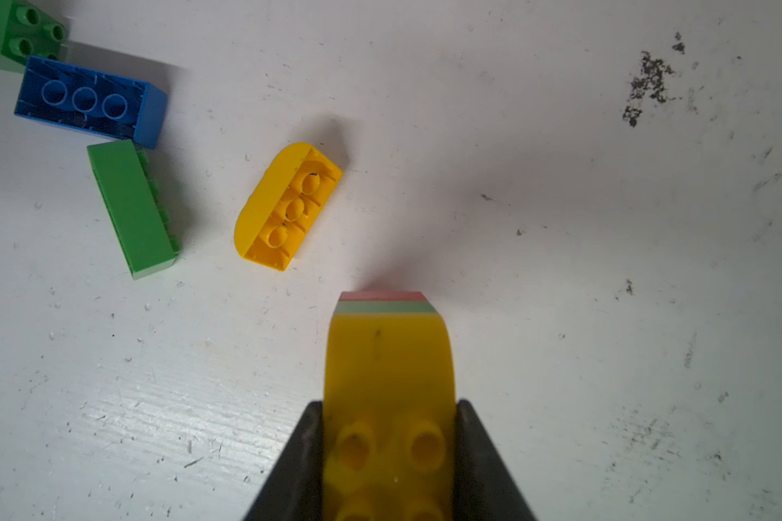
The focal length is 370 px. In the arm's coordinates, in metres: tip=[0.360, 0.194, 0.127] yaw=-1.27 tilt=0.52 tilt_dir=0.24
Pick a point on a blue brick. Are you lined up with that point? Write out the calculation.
Blue brick: at (75, 97)
Spot straight below the gripper: (391, 420)
Gap right in the image ~ -0.166 m
Gap up in the image ~ 0.112 m
Image right, in the arm's axes = (cos(yaw), sin(yaw)) = (cos(-1.27), sin(-1.27)) = (0.296, -0.955)
Image up, in the arm's axes = (-sin(yaw), cos(yaw)) = (0.955, 0.296)
Move = gap right * image right + gap up * image up = -0.166 * (0.296, -0.955) + 0.112 * (0.955, 0.296) = (0.058, 0.192) m
New position = tip + move = (0.360, 0.194) + (0.058, 0.192) = (0.418, 0.386) m
Length of the move = sqrt(0.058**2 + 0.192**2) = 0.201 m
Lined up (within 0.02 m)? 0.201 >= 0.02, so no
